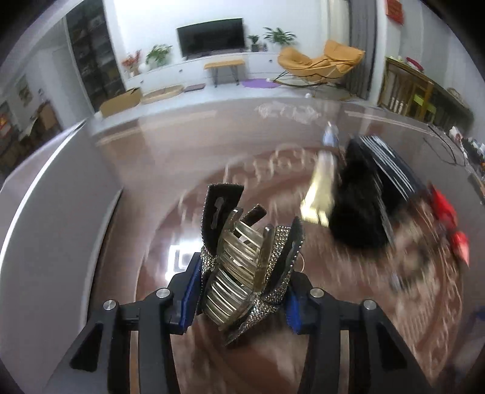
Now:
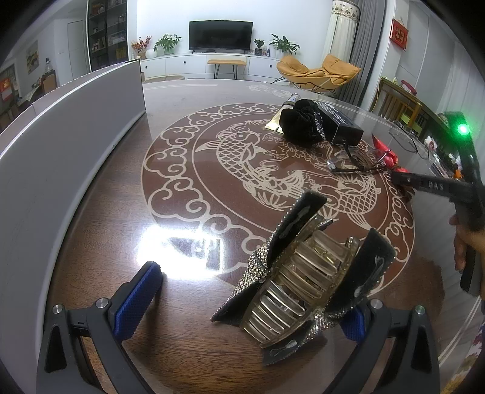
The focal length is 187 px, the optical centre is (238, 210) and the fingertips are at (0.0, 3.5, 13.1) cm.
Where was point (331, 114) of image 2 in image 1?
[389, 168]
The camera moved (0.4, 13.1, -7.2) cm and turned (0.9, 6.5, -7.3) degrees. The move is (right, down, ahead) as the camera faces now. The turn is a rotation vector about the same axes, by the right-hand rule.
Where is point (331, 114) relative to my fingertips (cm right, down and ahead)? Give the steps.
Match in image 1: (389, 168)
Lens distortion: too large to triangulate
Depth: about 23.8 cm
Right of the camera: about 14.6 cm
Down from the camera: about -15.1 cm
Offset = (right, down, depth) - fingertips = (14.6, -15.1, 23.8) - (0.0, 3.5, 13.1) = (14.6, -18.6, 10.7) cm
Is that point where the fingertips would close? no
